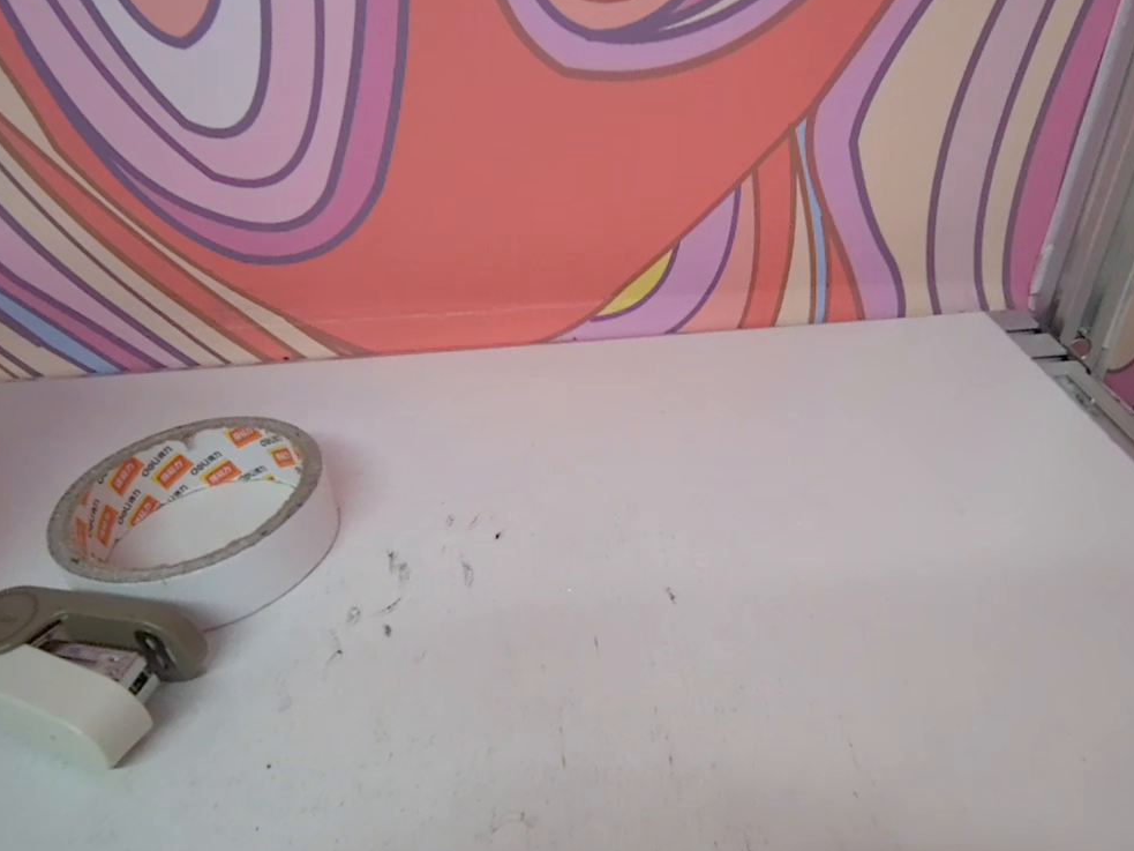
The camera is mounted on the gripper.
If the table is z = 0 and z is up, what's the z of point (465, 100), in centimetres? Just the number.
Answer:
10.3
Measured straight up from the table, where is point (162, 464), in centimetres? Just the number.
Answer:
1.8
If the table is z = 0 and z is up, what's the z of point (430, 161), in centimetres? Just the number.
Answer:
7.8
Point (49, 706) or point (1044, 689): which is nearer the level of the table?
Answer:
point (1044, 689)
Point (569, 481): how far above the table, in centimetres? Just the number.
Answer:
0.0
